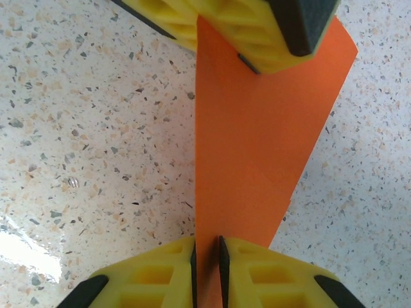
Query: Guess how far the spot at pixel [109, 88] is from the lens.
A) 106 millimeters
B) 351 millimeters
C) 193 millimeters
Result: A) 106 millimeters
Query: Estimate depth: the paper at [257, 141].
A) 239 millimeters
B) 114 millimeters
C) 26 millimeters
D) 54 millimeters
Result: B) 114 millimeters
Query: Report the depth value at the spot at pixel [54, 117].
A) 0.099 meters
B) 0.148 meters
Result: A) 0.099 meters
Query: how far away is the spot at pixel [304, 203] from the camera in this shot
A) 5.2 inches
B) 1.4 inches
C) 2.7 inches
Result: A) 5.2 inches
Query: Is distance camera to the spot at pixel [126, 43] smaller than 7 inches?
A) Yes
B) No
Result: A) Yes
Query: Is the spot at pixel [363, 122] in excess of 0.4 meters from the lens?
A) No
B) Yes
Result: A) No
